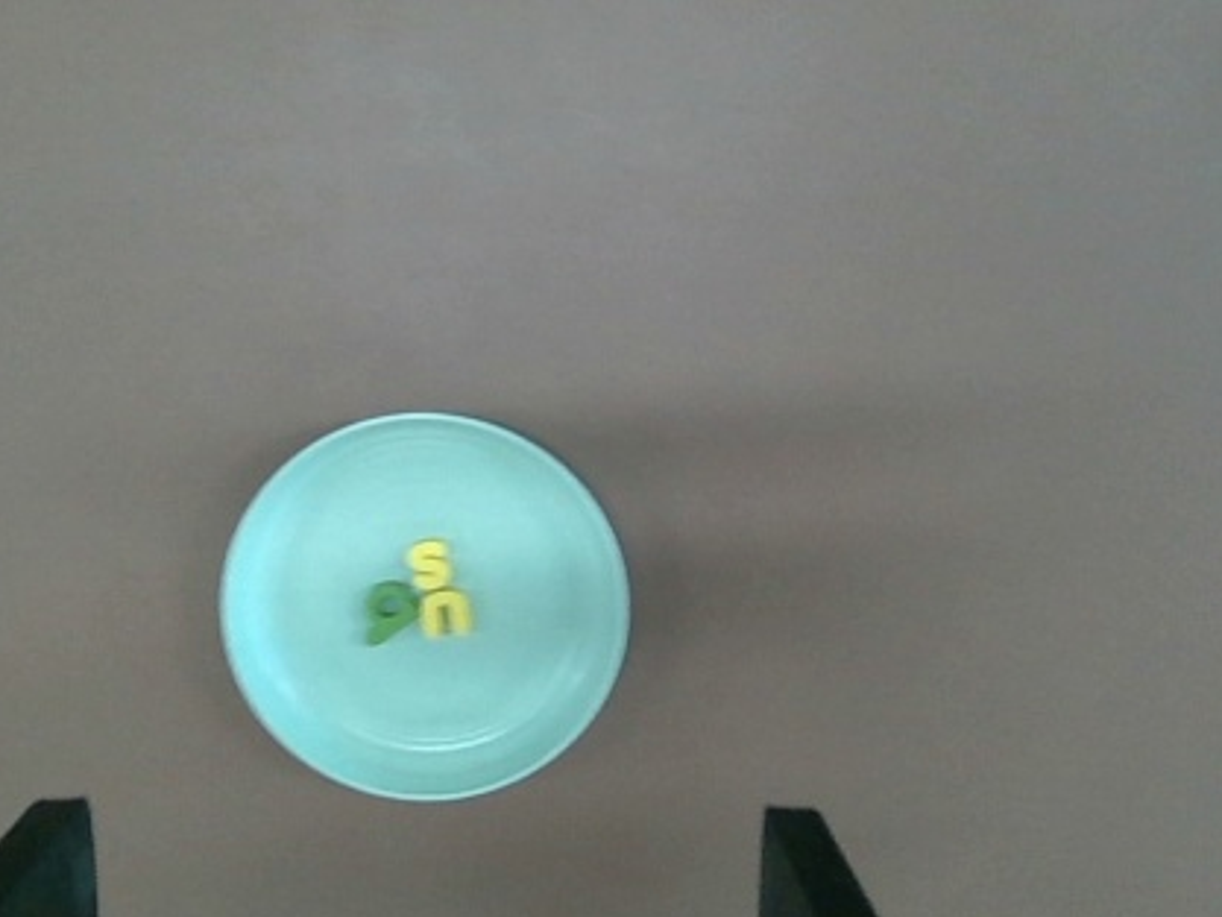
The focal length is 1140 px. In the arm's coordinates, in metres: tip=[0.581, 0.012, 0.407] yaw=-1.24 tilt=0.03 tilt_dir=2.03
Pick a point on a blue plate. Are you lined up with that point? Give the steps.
Blue plate: at (426, 593)
Where the gripper would land: (511, 447)
Gap right in the image ≈ -0.044 m
Gap up in the image ≈ -0.076 m
Image right, in the arm's axes = (cos(yaw), sin(yaw)) = (cos(-1.24), sin(-1.24)) = (0.325, -0.946)
Image up, in the arm's axes = (-sin(yaw), cos(yaw)) = (0.946, 0.325)
Move = gap right × image right + gap up × image up = -0.044 × (0.325, -0.946) + (-0.076) × (0.946, 0.325) = (-0.086, 0.017) m
Goal = tip + move = (0.581, 0.012) + (-0.086, 0.017) = (0.495, 0.029) m
Length of the move = √((-0.086)² + 0.017²) = 0.088 m
Lined up (within 0.02 m)? 0.088 ≥ 0.02, so no
